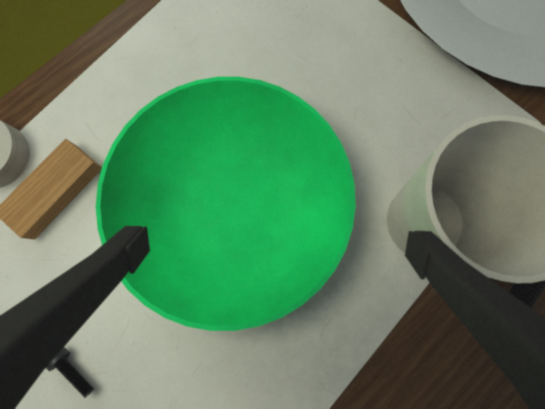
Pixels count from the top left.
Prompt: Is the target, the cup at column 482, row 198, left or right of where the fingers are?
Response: Right, as far as I can tell.

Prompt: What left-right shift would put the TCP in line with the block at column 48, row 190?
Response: Close to 16.3 centimetres to the left.

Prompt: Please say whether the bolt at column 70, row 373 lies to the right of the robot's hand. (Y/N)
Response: N

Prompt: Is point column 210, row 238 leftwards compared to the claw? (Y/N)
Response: Y

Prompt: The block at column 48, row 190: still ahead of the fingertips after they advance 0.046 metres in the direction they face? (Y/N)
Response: Y

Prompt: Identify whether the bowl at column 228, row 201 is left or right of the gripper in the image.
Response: The answer is left.

